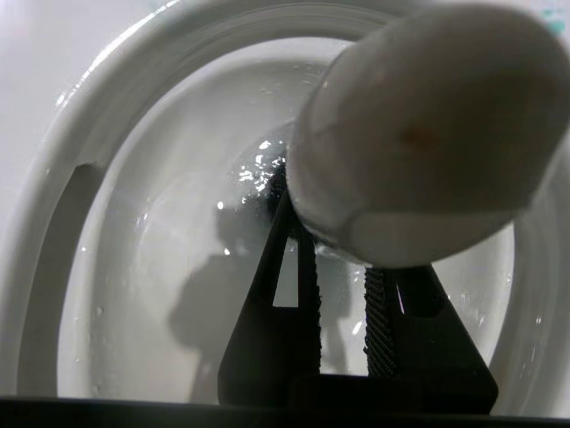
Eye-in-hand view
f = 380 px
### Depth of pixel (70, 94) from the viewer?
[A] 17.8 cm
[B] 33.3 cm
A

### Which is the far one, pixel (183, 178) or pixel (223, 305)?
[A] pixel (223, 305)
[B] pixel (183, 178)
A

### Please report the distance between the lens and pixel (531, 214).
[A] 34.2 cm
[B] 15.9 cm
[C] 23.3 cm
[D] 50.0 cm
C

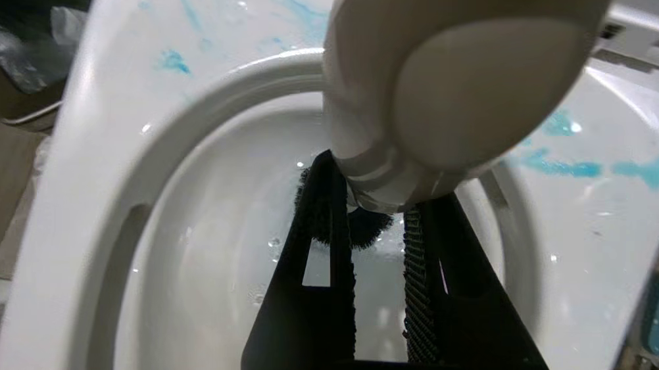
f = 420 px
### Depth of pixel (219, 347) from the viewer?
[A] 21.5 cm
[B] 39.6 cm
B

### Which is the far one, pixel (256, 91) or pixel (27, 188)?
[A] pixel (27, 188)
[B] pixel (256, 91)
A

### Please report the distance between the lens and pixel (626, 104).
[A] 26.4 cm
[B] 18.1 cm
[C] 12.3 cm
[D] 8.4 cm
A

